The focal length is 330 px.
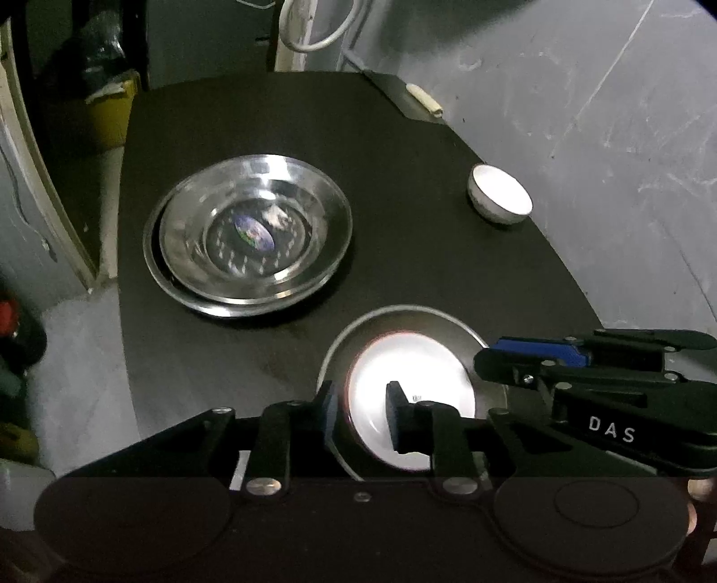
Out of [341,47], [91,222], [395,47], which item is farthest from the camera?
[91,222]

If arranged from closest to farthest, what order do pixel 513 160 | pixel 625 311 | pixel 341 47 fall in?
pixel 625 311 → pixel 513 160 → pixel 341 47

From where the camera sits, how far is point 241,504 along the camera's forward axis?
51 millimetres

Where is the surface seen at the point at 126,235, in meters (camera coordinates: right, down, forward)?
(-0.218, -0.067, 0.248)

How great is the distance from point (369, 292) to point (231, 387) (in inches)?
5.34

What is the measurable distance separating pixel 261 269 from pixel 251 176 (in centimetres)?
9.8

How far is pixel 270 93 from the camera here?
1.361ft

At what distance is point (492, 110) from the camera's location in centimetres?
40.5

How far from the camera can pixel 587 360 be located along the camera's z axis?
15.2 cm

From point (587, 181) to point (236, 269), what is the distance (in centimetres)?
40.2

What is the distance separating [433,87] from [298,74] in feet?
0.768

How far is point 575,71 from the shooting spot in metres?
0.266

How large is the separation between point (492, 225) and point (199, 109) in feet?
1.375

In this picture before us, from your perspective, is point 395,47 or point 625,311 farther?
point 395,47

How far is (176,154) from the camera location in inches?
12.24

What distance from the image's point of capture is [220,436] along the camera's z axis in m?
0.077

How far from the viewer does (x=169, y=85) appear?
380 mm

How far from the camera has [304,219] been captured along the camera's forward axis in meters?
0.281

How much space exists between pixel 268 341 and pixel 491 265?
0.791 ft

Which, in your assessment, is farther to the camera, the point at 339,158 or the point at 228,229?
the point at 339,158

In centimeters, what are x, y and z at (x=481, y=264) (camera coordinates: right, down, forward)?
(12.5, -4.5, 33.5)

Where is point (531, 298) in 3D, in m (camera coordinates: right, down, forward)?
(0.185, -0.010, 0.333)

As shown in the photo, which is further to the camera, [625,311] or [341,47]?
[341,47]
